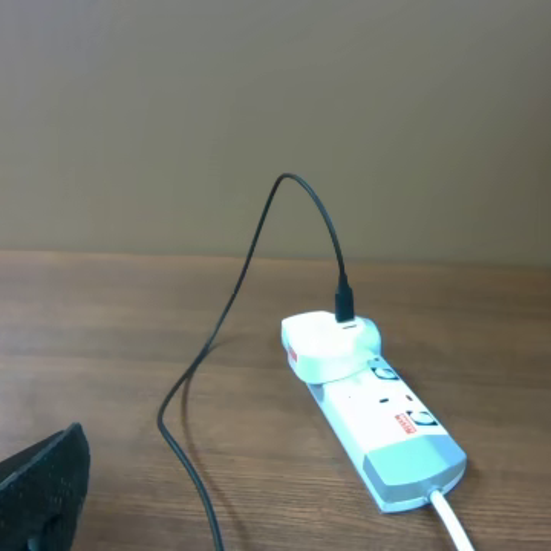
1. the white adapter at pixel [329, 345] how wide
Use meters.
approximately 0.066m
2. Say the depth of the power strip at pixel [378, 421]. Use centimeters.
approximately 33.7cm
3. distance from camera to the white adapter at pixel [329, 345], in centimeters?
approximately 36.9cm
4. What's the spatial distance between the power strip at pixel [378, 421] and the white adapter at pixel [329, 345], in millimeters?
approximately 66mm
